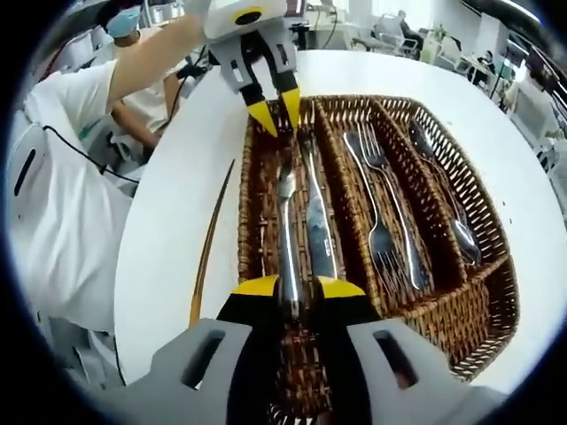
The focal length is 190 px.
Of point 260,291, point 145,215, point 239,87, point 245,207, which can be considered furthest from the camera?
point 145,215

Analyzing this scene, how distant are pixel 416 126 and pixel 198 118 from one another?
0.382 meters

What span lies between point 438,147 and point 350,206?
0.181 m

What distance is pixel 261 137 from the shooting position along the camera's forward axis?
235mm

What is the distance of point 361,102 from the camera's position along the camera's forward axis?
22.0cm

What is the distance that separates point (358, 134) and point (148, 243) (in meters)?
0.308

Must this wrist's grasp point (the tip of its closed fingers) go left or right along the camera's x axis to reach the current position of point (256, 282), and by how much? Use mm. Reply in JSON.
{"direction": "left", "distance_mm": 33}

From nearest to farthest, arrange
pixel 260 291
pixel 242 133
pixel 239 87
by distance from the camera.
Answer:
pixel 260 291
pixel 239 87
pixel 242 133

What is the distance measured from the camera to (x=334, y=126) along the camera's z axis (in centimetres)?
24.4

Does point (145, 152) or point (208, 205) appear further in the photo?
point (145, 152)

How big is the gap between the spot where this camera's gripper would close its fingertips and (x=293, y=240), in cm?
4.0

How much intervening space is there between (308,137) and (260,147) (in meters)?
0.063

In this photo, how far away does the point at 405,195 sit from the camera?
178 millimetres

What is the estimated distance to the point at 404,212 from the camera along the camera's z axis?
0.168 m

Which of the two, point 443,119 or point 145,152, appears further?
point 145,152

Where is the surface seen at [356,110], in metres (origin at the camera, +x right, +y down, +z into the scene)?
(0.086, -0.121, 0.230)

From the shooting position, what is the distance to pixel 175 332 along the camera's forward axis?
12.6 cm

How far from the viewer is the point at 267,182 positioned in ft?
0.663

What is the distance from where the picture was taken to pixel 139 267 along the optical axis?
0.161 meters

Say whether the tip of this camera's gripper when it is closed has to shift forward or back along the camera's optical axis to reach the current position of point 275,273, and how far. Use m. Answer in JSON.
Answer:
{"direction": "forward", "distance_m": 0.024}

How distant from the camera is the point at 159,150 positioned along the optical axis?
27.6 cm

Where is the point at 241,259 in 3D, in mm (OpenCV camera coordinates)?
(-34, 41, 115)

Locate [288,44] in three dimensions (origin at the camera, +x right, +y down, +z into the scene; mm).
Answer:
(-6, -146, 136)

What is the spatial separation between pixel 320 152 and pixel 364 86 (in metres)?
0.255

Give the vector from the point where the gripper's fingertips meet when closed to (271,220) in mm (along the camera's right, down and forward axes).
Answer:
(-33, -33, 51)

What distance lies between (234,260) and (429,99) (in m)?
0.507

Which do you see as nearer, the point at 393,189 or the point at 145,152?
the point at 393,189
